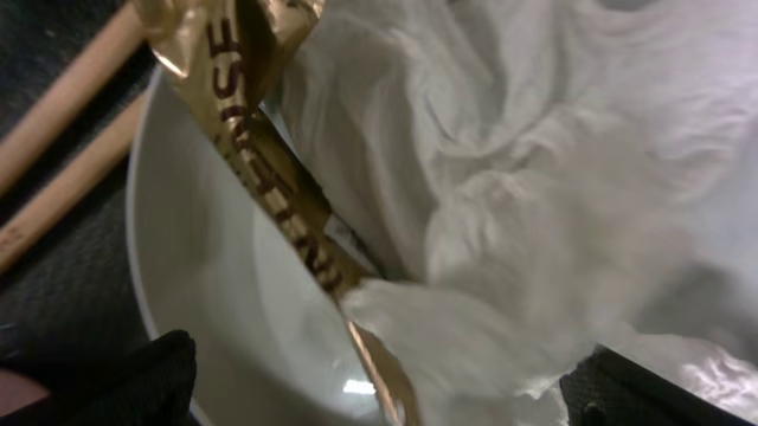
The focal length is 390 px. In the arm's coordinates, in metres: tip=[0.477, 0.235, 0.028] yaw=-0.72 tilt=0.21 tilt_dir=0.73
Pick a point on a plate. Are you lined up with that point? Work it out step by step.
Plate: at (225, 284)
Going straight down, the gripper lands at: (374, 354)
Offset right in the image ≈ -0.045 m
Offset up in the image ≈ 0.009 m
Image right, in the arm's axes = (cos(yaw), sin(yaw)) = (cos(-0.72), sin(-0.72)) = (0.752, -0.659)
Image up, in the arm's axes = (-sin(yaw), cos(yaw)) = (0.659, 0.752)
Move = offset right * image right + offset up * image up = -0.045 * (0.752, -0.659) + 0.009 * (0.659, 0.752) = (-0.028, 0.036) m
Target = tip + move = (0.477, 0.235) + (-0.028, 0.036) = (0.449, 0.271) m
Length of the move = sqrt((-0.028)^2 + 0.036^2) = 0.046 m
Lined up (within 0.02 m)? 0.046 >= 0.02, so no
